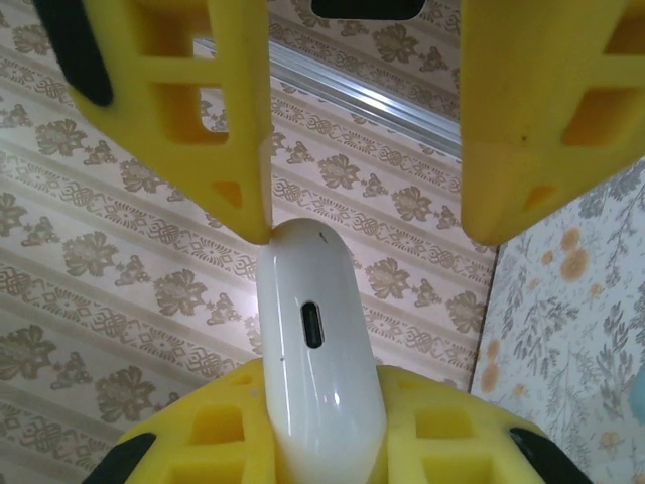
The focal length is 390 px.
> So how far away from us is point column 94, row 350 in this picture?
About 50.0 cm
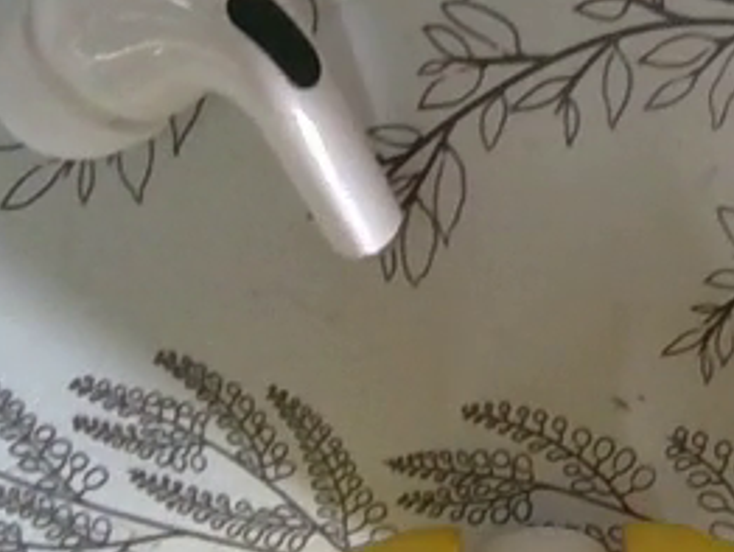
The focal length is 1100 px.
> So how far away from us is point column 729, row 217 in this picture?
About 8.8 cm
